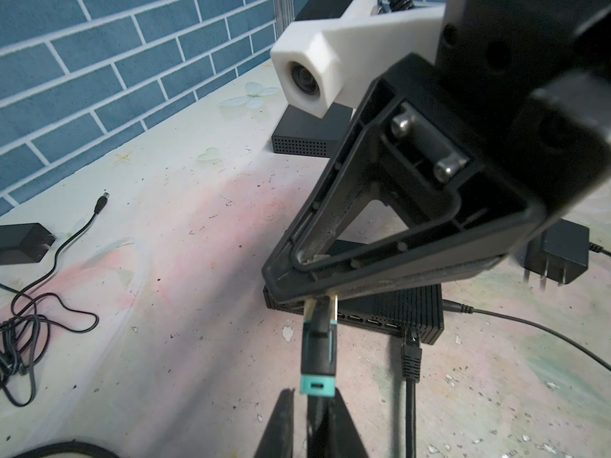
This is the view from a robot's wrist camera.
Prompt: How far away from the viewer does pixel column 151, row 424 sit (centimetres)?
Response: Pixel column 151, row 424 sits about 17.5 centimetres away.

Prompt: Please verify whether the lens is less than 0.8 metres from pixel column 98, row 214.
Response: Yes

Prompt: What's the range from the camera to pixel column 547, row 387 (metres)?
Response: It's 0.175 metres away.

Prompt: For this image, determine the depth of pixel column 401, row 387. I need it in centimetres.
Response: Approximately 18.0 centimetres.

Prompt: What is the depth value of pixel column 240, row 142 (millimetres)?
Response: It's about 411 millimetres away.

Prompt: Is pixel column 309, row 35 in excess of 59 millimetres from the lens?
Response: Yes

